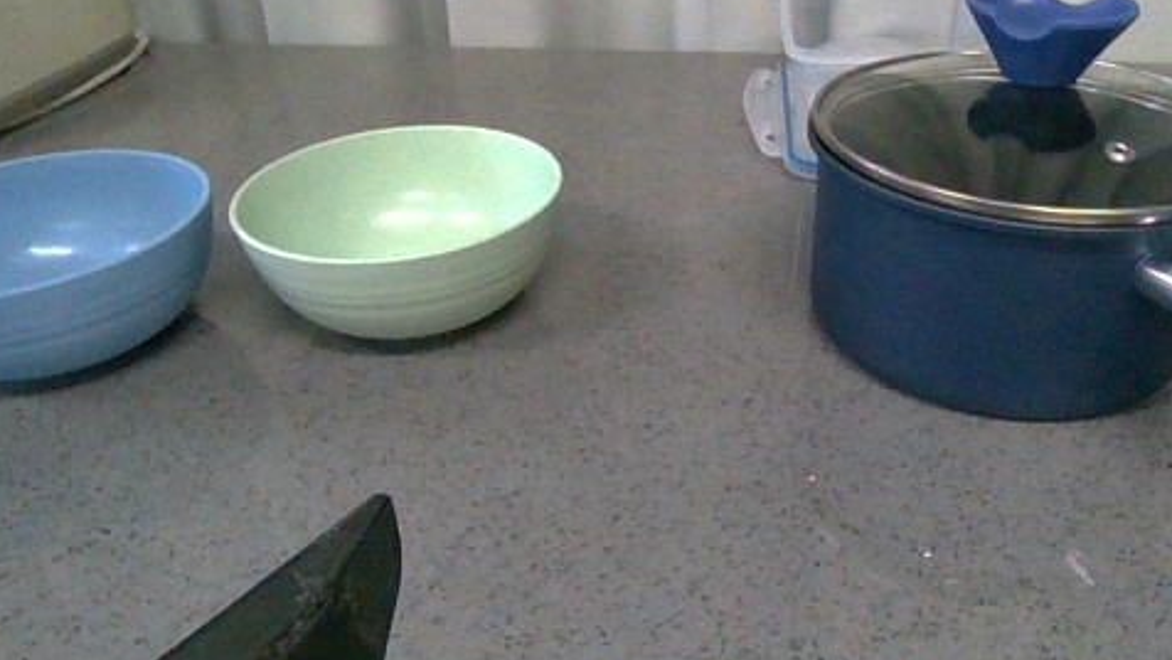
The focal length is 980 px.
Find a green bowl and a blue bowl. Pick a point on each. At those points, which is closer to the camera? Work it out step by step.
Green bowl: at (402, 230), depth ~ 46.4 cm
Blue bowl: at (75, 289), depth ~ 34.1 cm
Compare the depths: 34.1 < 46.4
Answer: blue bowl
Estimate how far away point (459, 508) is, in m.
0.320
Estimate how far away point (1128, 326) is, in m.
0.334
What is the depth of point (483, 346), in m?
0.402
